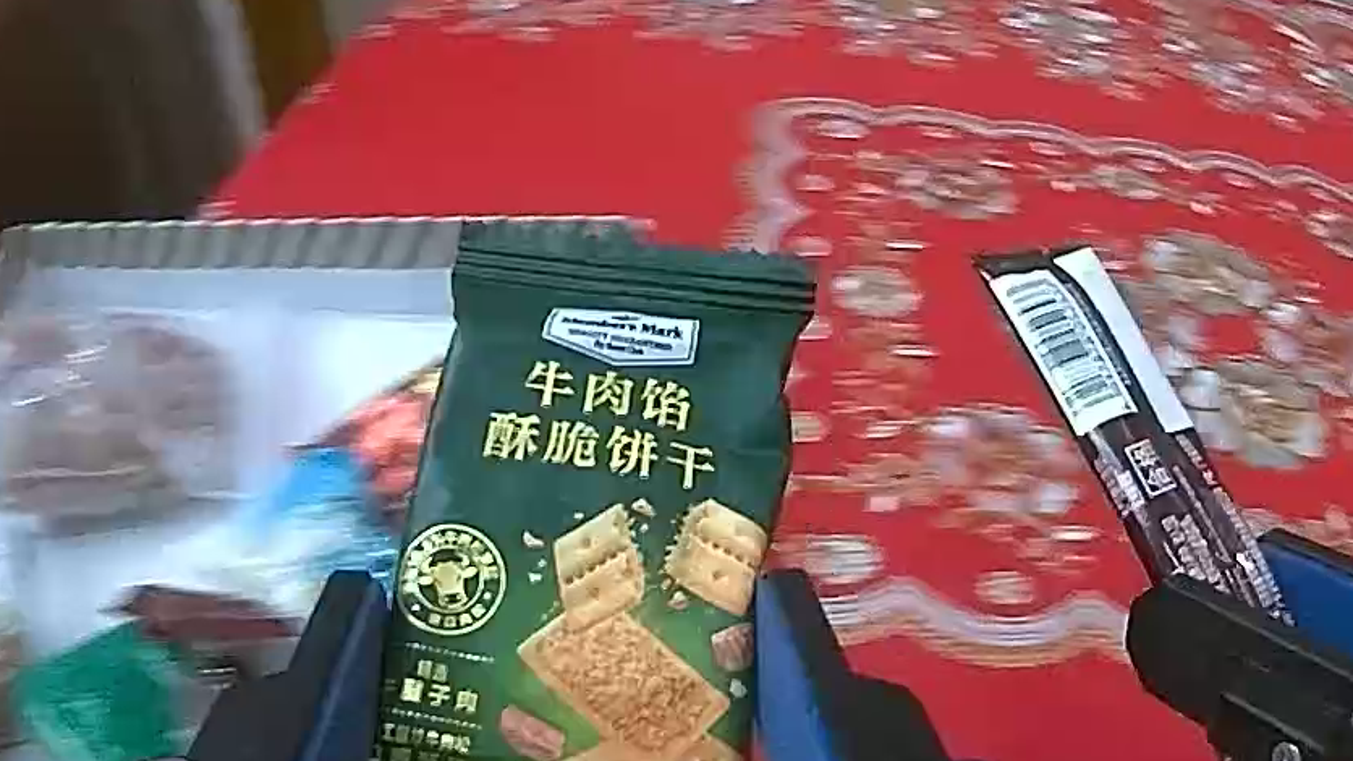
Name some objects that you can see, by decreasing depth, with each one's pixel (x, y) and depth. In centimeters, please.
1. red snack packet: [385, 434], 25.2 cm
2. red snack packet: [217, 625], 20.2 cm

